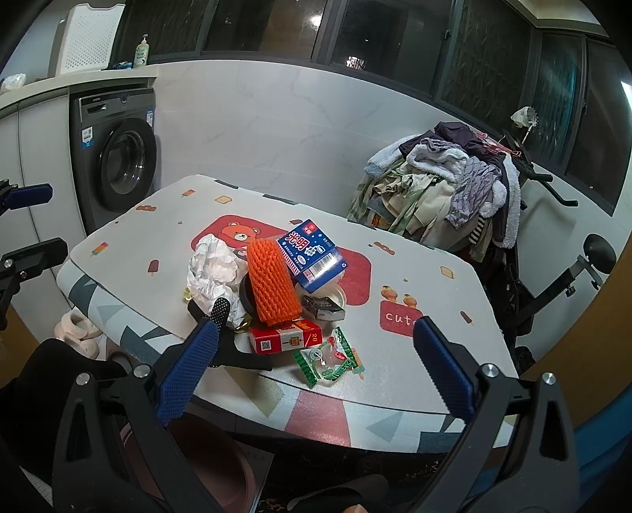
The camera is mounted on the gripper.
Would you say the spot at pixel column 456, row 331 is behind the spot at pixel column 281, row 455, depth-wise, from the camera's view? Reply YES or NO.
NO
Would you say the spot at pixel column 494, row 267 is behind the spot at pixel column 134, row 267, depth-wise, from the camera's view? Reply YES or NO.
YES
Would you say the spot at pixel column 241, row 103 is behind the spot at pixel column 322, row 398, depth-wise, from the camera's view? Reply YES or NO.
YES
